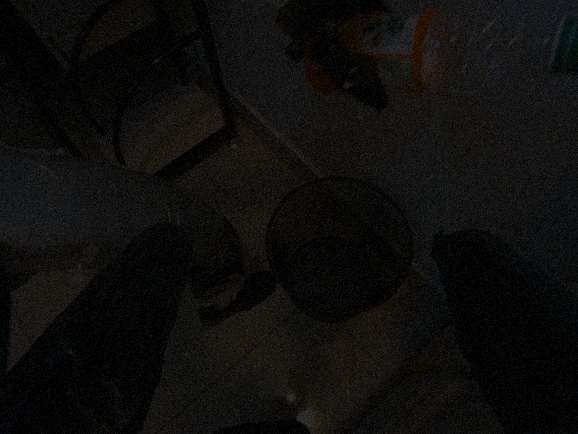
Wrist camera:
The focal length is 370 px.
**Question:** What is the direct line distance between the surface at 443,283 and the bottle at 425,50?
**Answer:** 169 mm.

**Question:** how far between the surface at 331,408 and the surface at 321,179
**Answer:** 478 mm.

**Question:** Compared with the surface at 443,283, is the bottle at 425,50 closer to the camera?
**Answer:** Nope.

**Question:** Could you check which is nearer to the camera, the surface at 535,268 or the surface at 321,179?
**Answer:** The surface at 535,268.

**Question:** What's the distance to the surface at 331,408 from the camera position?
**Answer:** 761 mm.

